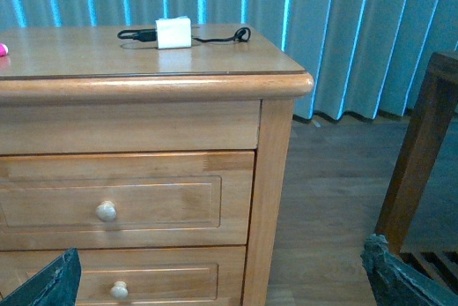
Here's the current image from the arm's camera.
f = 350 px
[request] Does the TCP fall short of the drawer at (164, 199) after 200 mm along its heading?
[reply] yep
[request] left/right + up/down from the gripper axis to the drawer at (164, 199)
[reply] left by 41 mm; down by 178 mm
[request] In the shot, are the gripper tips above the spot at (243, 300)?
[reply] yep
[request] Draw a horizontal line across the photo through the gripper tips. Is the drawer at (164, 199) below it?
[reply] nope
